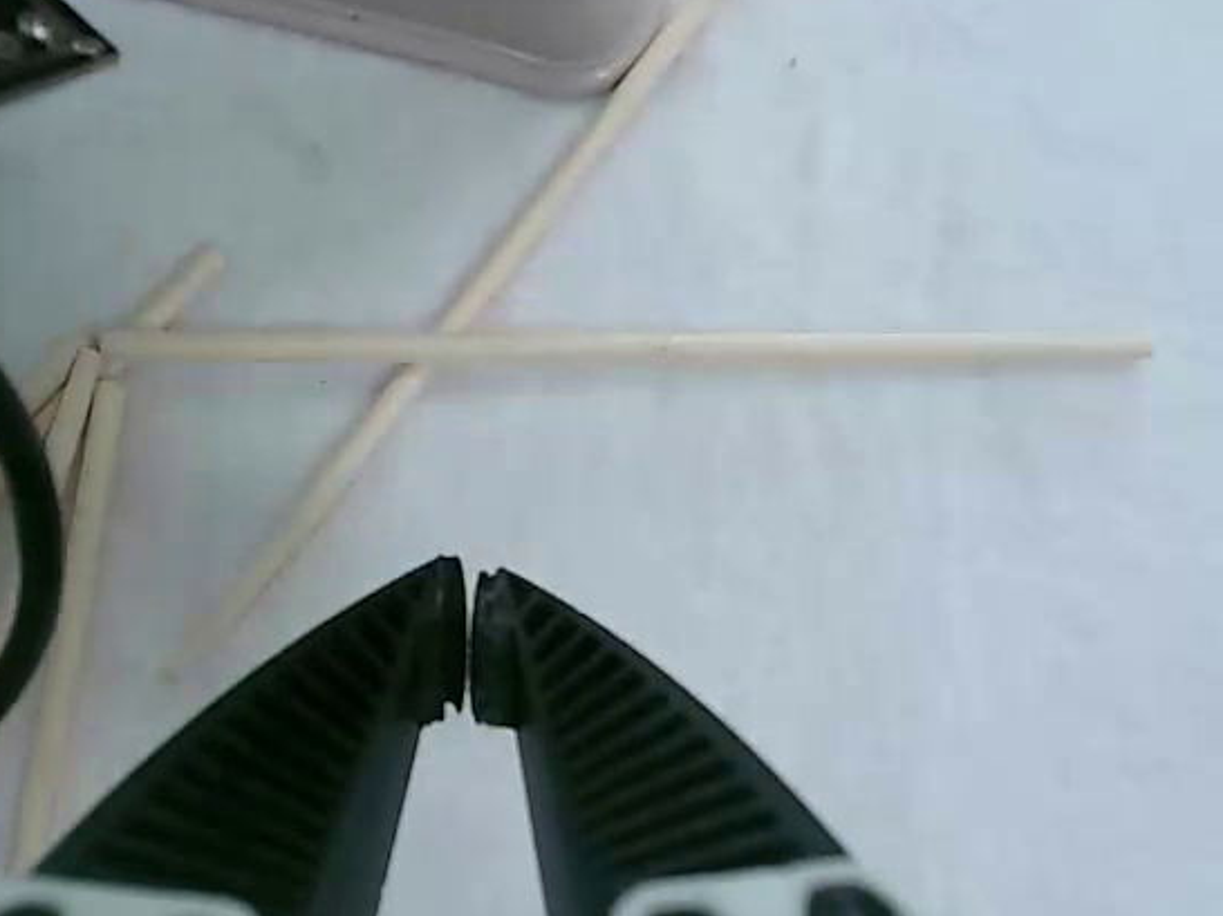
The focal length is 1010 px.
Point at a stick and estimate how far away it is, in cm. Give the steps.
Position in the image: (428, 348)
Edges: (104, 349), (1150, 349)
Size in pixels = 1150 - 104 = 1046 px
True size ≈ 20.0 cm
Depth = focal length × true size / size in pixels = 1010 × 20.0 / 1046 = 19.3 cm
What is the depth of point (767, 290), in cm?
19.6
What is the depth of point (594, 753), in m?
0.097
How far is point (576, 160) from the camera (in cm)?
20.0
